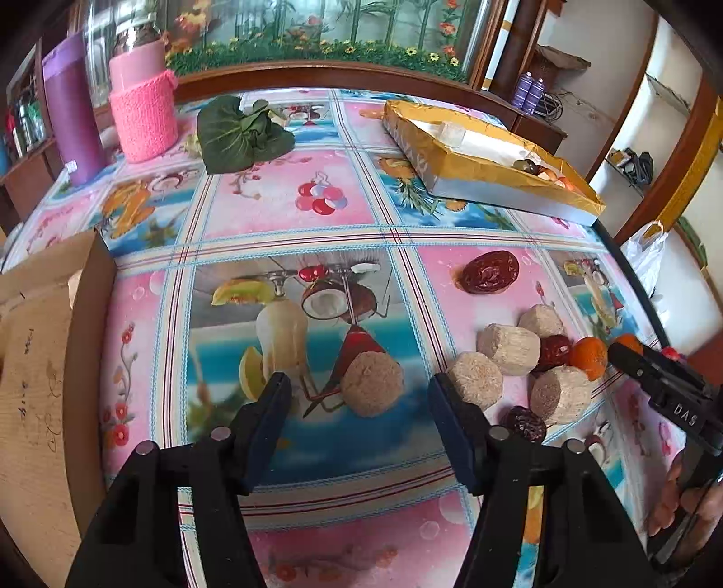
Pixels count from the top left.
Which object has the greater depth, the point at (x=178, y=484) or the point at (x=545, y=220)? the point at (x=545, y=220)
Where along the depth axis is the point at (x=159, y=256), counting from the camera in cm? approximately 15.2 cm
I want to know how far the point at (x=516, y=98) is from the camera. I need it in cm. approximately 92.3 cm
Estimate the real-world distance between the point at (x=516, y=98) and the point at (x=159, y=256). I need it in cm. approximately 154.4 cm
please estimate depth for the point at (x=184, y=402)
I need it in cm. approximately 10.9 cm
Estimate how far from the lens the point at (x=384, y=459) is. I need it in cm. approximately 11.2 cm
